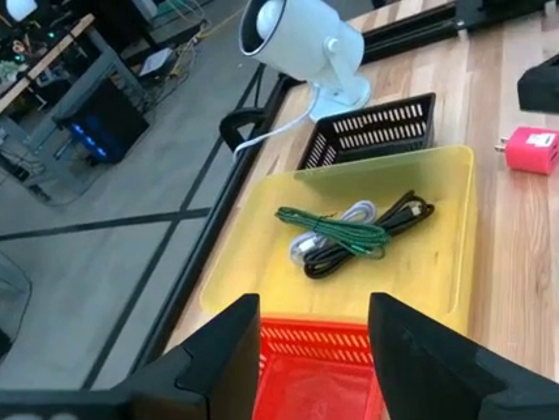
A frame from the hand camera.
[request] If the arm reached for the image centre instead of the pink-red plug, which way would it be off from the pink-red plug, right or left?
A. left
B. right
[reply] A
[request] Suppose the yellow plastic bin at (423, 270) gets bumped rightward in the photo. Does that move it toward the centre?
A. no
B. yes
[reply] A
